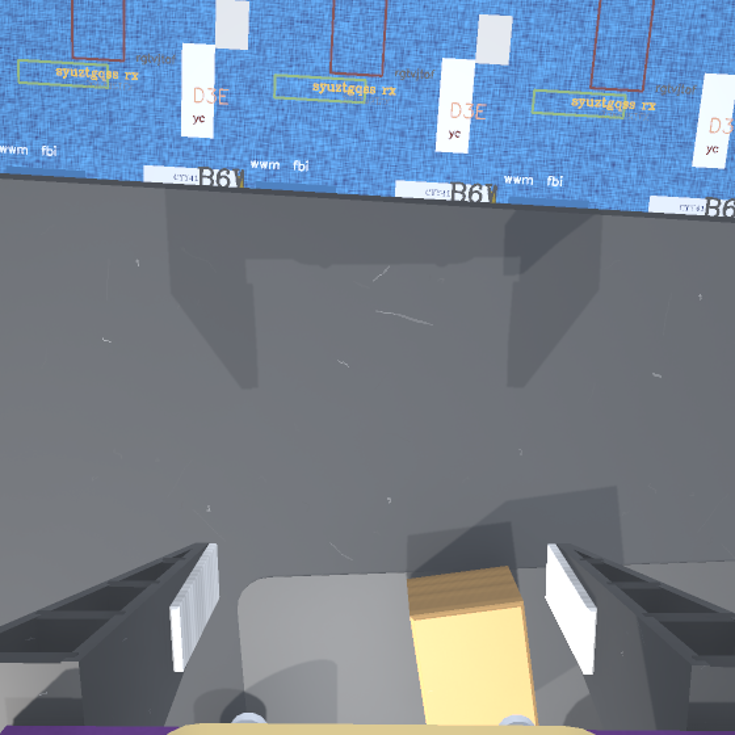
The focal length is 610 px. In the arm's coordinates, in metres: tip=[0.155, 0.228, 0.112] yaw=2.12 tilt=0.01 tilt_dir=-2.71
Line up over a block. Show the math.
Block: pixel (471, 647)
Where the gripper would land: (380, 484)
Gap right in the image ≈ 0.028 m
Gap up in the image ≈ -0.043 m
Image right, in the arm's axes = (cos(yaw), sin(yaw)) = (cos(2.12), sin(2.12)) = (-0.522, 0.853)
Image up, in the arm's axes = (-sin(yaw), cos(yaw)) = (-0.853, -0.522)
Move = gap right · image right + gap up · image up = 0.028 · (-0.522, 0.853) + (-0.043) · (-0.853, -0.522) = (0.022, 0.046) m
Target = tip + move = (0.155, 0.228) + (0.022, 0.046) = (0.177, 0.274) m
Length of the move = √(0.022² + 0.046²) = 0.051 m
Lined up to begin with (within 0.02 m)? 0.051 ≥ 0.02, so no
